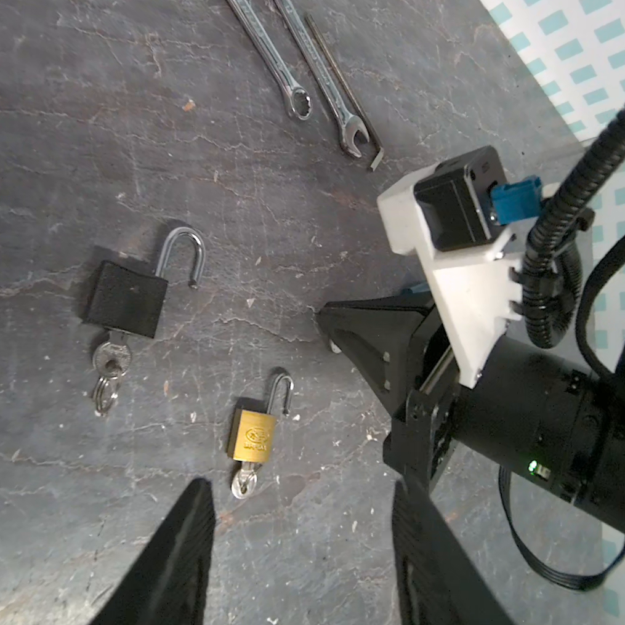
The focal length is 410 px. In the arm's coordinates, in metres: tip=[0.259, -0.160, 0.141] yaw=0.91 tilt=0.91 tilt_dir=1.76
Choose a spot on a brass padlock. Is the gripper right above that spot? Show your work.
Brass padlock: at (253, 427)
Going straight down, the gripper lands at: (112, 423)
Error right in the image: about 0.072 m
Error up in the image: about -0.008 m
Image right, in the arm's axes = (cos(yaw), sin(yaw)) = (cos(0.91), sin(0.91)) = (0.614, 0.790)
Image up, in the arm's axes = (-sin(yaw), cos(yaw)) = (-0.790, 0.614)
Move = error right * image right + error up * image up = 0.072 * (0.614, 0.790) + (-0.008) * (-0.790, 0.614) = (0.051, 0.052) m
Target = tip + move = (0.259, -0.160) + (0.051, 0.052) = (0.310, -0.108) m
Distance to move = sqrt(0.051^2 + 0.052^2) = 0.073 m
Lined up (within 0.02 m)? 0.073 >= 0.02, so no
